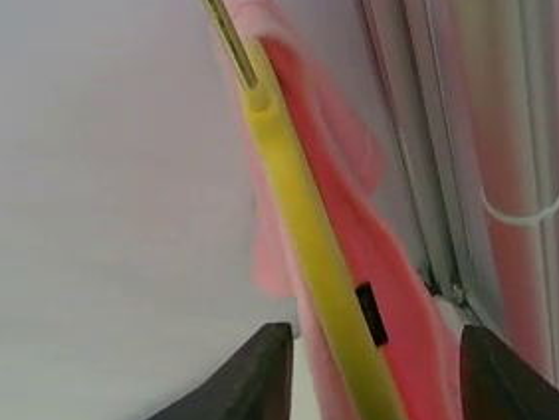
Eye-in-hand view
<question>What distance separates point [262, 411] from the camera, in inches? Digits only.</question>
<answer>4.2</answer>
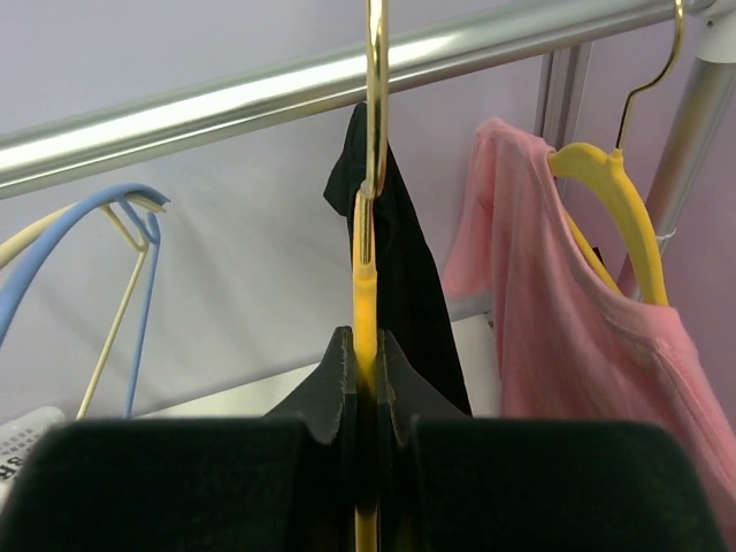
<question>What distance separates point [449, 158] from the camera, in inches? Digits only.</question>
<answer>19.0</answer>
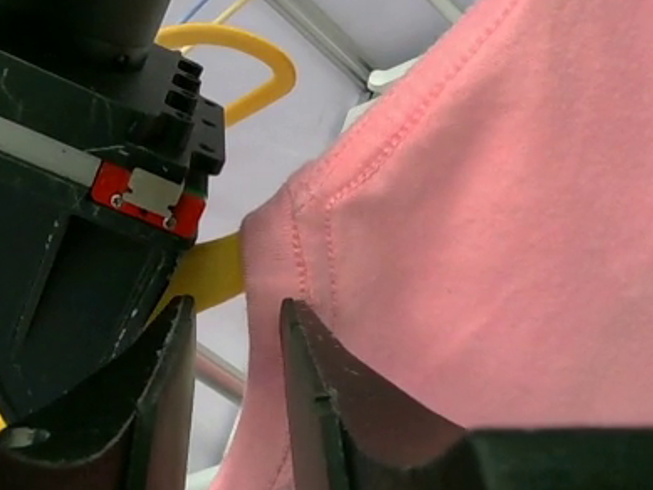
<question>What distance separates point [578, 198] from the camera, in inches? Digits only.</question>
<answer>6.7</answer>
